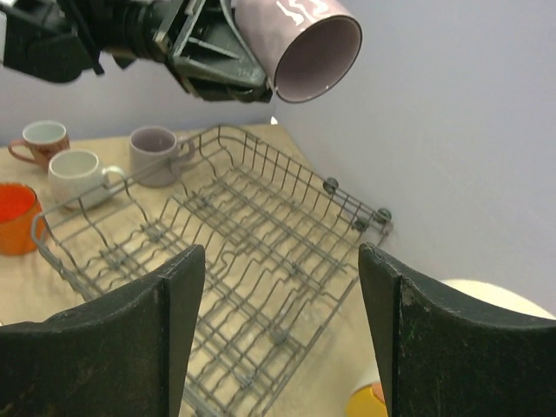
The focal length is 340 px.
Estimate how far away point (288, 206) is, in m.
0.75
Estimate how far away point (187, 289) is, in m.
0.12
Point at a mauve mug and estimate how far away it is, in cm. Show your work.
Position in the image: (153, 143)
Opposite edges: (130, 156), (193, 156)
Size in pixels = 193 - 130 = 63 px
Real size ~ 13.2 cm
Depth = focal length * real size / size in pixels = 340 * 13.2 / 63 = 71.2 cm
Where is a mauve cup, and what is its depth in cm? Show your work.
Position in the image: (311, 64)
Opposite edges: (253, 51), (359, 51)
Size in pixels = 359 - 253 = 106 px
Real size ~ 9.2 cm
Depth = focal length * real size / size in pixels = 340 * 9.2 / 106 = 29.5 cm
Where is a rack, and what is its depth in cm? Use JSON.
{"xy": [276, 226], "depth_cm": 70.4}
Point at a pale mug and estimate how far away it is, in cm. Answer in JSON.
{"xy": [78, 173], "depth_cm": 63.3}
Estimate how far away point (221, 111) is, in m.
0.90
